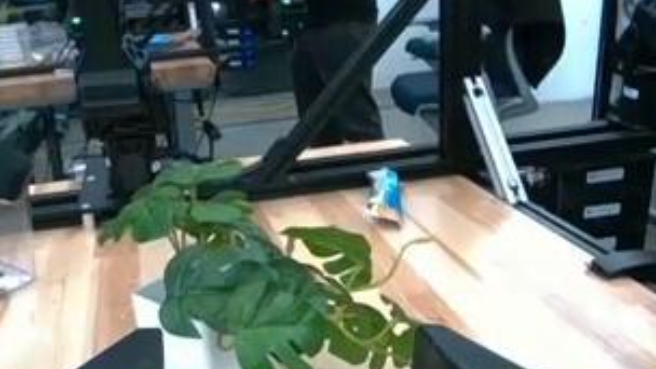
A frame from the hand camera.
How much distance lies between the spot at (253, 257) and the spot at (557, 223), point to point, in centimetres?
About 40 cm, straight-line.
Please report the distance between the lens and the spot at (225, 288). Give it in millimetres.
It's about 336 mm away.
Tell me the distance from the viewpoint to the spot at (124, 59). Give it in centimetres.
Estimated at 66 cm.
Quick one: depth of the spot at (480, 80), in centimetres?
Depth: 78 cm.
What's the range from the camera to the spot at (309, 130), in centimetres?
About 75 cm.
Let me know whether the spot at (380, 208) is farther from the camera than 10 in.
yes
